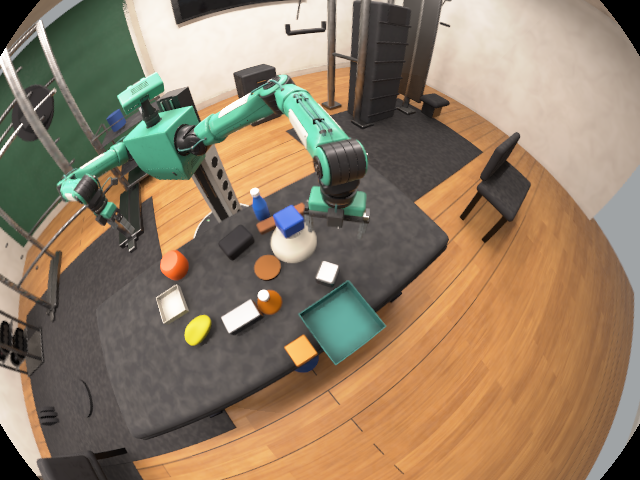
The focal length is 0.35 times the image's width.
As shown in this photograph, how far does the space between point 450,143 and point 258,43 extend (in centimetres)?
383.9

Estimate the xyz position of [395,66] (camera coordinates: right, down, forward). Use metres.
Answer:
(0.924, -2.123, 2.030)

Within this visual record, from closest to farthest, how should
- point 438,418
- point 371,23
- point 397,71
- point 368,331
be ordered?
point 368,331, point 438,418, point 371,23, point 397,71

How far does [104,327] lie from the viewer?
0.64m

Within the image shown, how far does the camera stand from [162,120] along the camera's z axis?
669mm

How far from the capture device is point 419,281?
159.8cm

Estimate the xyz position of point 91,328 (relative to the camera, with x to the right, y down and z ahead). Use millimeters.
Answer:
(-2371, 918, 1287)

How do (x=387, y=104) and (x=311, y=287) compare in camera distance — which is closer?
(x=311, y=287)

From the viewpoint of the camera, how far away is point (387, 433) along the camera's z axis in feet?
3.39

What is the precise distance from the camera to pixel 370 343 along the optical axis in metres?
1.38

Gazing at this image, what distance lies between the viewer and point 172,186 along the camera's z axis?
2218 mm

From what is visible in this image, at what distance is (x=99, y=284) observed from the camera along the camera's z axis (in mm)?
1543

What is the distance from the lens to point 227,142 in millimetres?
2599

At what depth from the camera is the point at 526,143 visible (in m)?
2.70

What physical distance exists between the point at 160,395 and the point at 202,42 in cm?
457.9

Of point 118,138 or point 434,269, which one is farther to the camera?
point 118,138

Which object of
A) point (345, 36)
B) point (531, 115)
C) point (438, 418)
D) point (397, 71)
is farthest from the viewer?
point (345, 36)

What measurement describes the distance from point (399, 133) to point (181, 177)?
2705 millimetres

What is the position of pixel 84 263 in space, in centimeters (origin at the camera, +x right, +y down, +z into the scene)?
(-298.9, 29.8, 166.6)

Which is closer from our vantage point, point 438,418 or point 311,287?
point 311,287

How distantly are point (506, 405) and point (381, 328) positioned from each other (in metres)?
1.71

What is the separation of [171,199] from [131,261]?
0.83 meters

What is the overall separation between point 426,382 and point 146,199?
3.39 meters
